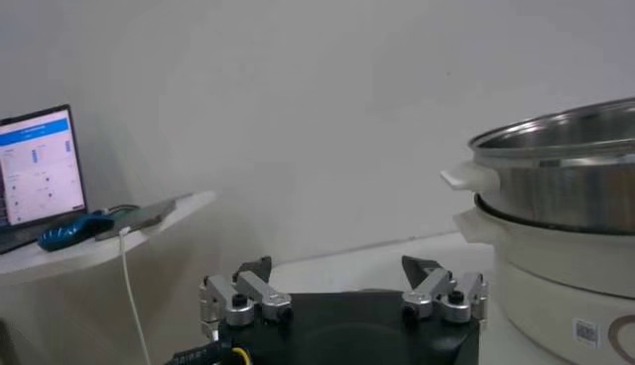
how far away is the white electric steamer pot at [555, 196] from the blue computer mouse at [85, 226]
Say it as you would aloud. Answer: fifty-five centimetres
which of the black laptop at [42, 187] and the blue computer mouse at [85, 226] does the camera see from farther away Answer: the black laptop
